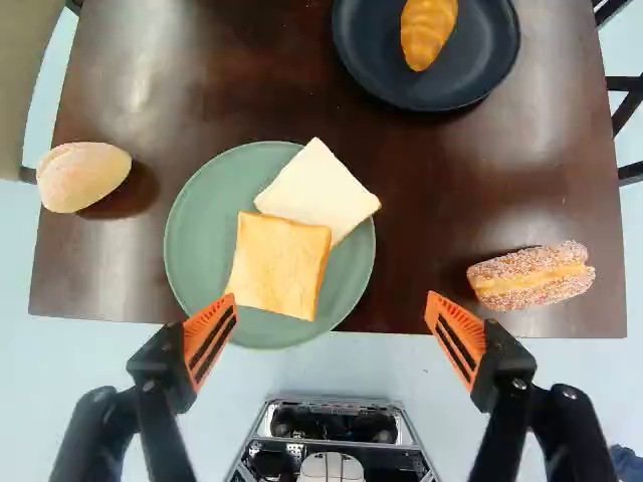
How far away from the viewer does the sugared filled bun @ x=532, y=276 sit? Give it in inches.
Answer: 9.8 in
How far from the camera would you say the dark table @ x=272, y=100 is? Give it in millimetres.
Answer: 325 mm
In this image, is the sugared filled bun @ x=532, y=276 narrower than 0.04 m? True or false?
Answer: false
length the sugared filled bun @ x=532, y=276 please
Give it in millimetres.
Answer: 130 mm
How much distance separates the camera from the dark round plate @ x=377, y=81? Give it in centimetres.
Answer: 31.5 cm
